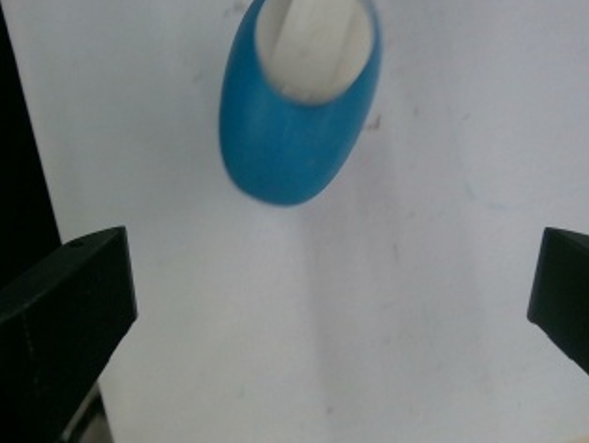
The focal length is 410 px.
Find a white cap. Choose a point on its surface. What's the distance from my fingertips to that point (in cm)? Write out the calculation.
Where the fingertips would meet: pixel (323, 248), depth ≈ 11.2 cm
White cap: pixel (314, 36), depth ≈ 10.3 cm
Ahead = object depth - fingertip depth = 10.3 - 11.2 = -0.9 cm
Right of the fingertips ≈ -0.3 cm
Down from the fingertips ≈ -5.5 cm
Total distance = sqrt(ahead^2 + right^2 + down^2) = sqrt((-0.9)^2 + (-0.3)^2 + (-5.5)^2) = 5.6 cm
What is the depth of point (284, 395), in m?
0.31
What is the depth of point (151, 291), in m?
0.30
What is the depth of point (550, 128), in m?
0.31
